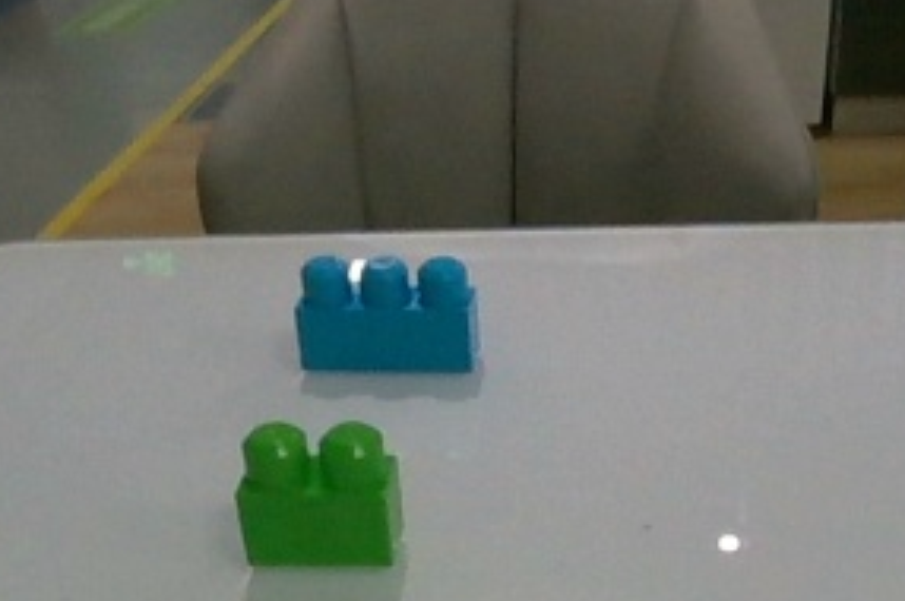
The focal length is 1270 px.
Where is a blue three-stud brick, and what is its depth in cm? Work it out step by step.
Pixel: (381, 327)
Edge pixels: (299, 314), (476, 314)
Size in pixels = 476 − 299 = 177 px
Real size ≈ 9.7 cm
Depth = focal length × real size ÷ size in pixels = 1270 × 9.7 ÷ 177 = 69.6 cm
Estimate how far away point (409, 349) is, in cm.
69.3
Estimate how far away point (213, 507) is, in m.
0.593
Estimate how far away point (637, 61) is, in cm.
102.7
